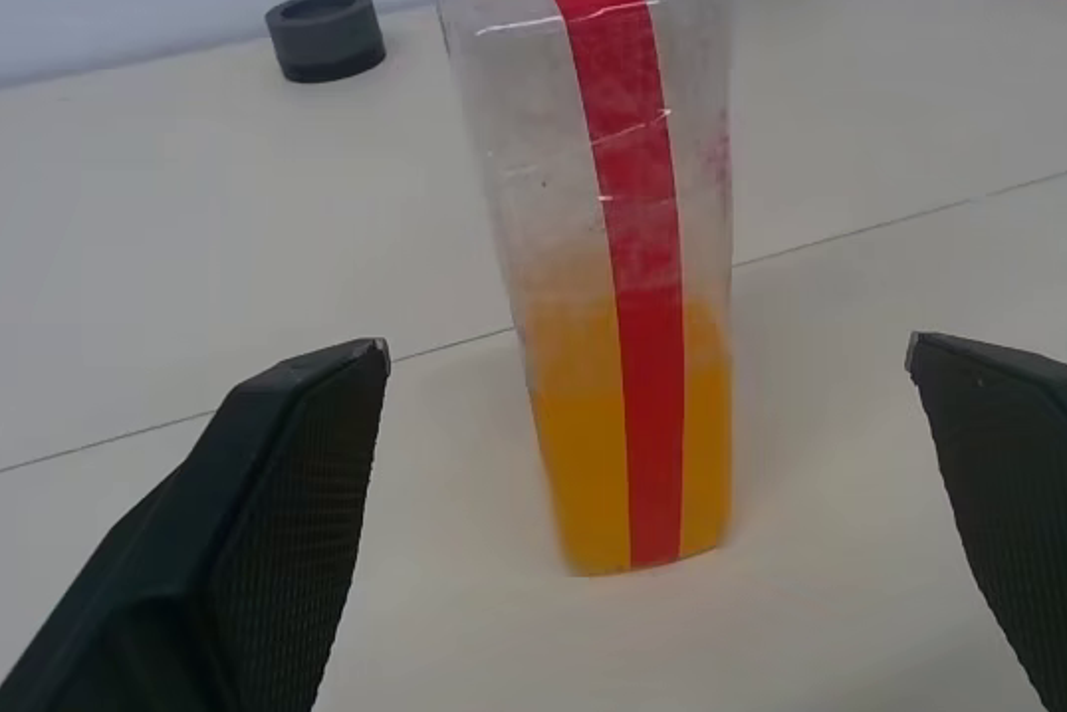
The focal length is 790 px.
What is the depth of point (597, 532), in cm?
17.3
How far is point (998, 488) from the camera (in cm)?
8.3
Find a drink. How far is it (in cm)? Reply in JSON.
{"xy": [621, 447], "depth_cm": 15.8}
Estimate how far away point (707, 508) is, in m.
0.175
